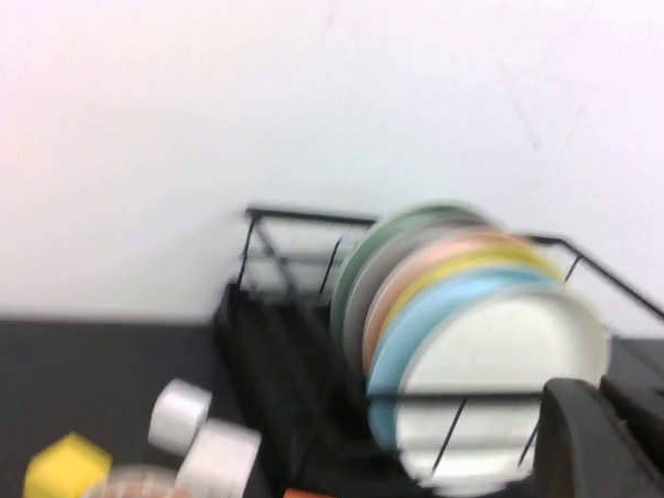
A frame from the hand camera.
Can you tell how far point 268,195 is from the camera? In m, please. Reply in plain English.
Point 268,195 lies at roughly 0.683 m from the camera.
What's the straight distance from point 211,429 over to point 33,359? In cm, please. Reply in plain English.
As the crow flies, point 211,429 to point 33,359 is 18.0 cm.
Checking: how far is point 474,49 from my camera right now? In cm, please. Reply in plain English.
From the lens, point 474,49 is about 68.1 cm away.
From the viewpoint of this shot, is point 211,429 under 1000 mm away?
Yes
